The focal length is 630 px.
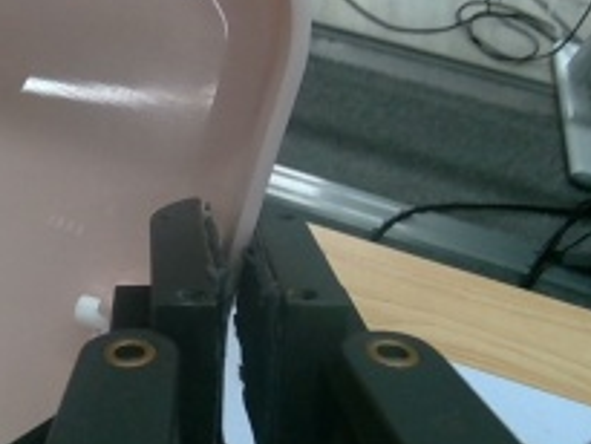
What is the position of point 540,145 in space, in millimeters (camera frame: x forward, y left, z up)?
(1529, -530, 171)

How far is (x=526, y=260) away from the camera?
130.8 centimetres

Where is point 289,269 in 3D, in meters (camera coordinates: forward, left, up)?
(0.087, 0.001, -0.006)

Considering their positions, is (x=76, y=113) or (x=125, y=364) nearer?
(x=125, y=364)

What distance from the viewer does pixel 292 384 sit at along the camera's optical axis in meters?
0.080

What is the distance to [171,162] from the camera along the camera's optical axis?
0.137 meters

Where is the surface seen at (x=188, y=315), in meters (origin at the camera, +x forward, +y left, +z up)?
(0.077, 0.013, -0.012)

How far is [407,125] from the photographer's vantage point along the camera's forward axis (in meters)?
1.457

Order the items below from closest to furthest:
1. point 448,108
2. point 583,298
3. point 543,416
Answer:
1. point 543,416
2. point 583,298
3. point 448,108

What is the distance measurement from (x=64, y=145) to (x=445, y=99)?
148.2 cm

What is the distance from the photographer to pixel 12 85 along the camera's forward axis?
14.4 centimetres

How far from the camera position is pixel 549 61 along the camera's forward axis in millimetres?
1740

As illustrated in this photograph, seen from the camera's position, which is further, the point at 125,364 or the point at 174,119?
the point at 174,119

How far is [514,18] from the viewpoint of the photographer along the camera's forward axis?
1829mm

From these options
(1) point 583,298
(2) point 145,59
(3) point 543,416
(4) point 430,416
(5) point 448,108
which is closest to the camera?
(4) point 430,416

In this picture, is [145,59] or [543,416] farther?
[543,416]

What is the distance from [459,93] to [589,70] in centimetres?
34.0

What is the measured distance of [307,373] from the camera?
0.261 feet

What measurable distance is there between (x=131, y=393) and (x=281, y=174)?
1208 millimetres

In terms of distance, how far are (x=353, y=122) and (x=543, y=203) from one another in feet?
1.375

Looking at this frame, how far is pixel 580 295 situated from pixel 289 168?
586 mm

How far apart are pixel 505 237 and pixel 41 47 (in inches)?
50.27

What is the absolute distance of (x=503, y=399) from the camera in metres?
0.347
